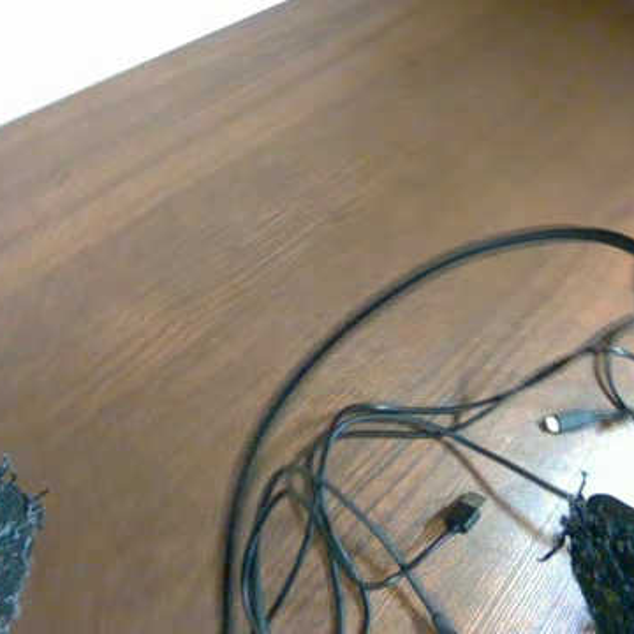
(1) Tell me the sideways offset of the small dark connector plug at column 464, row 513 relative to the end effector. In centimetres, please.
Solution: For the small dark connector plug at column 464, row 513: 9 cm right.
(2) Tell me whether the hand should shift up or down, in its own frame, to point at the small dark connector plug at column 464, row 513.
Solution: To aim directly at the small dark connector plug at column 464, row 513, the end effector must shift, in its own frame, down.
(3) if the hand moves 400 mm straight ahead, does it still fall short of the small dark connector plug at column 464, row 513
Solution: No.
